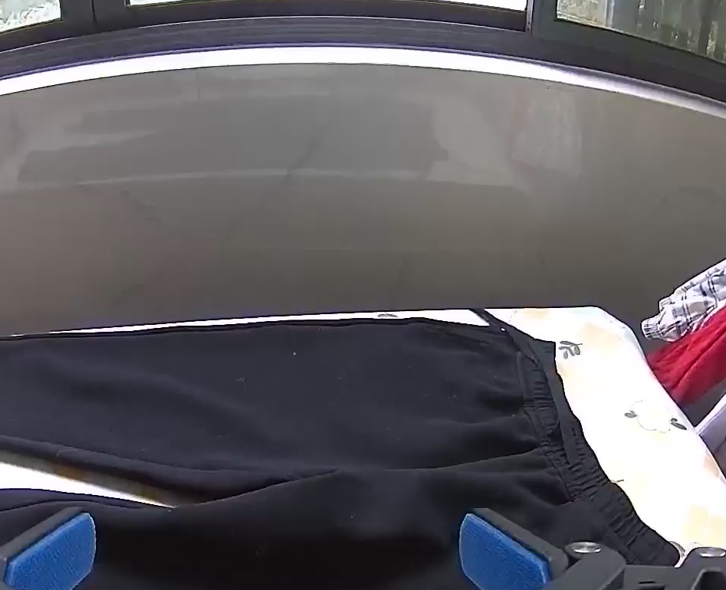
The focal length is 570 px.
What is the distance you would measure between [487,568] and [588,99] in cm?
83.1

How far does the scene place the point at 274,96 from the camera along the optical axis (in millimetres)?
748

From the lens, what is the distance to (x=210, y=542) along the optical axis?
0.401 metres

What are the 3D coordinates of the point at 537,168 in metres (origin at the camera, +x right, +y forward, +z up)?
(0.273, 0.848, 0.202)

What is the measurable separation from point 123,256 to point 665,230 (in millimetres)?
936

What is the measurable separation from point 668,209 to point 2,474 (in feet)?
3.478

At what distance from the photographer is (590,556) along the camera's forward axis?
0.282ft

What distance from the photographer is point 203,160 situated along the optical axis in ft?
2.588

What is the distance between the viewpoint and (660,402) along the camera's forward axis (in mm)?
617

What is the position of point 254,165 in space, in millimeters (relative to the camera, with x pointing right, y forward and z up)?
(-151, 804, 190)

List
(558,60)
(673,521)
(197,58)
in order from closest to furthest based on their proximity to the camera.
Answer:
(673,521)
(197,58)
(558,60)

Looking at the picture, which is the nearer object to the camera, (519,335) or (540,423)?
(540,423)

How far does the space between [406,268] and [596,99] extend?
417mm

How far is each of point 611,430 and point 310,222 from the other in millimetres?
523

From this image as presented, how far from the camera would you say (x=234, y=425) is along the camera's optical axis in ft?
1.745

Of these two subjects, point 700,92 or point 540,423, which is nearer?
point 540,423

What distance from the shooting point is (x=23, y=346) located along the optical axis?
0.606 meters

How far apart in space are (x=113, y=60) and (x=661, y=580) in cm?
87.6

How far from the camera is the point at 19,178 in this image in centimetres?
75.5

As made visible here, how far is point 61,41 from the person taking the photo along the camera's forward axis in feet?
2.432

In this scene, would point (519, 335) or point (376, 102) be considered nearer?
point (519, 335)

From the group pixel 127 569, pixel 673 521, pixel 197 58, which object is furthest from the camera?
pixel 197 58

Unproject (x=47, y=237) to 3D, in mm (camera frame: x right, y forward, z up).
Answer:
(-502, 818, 109)
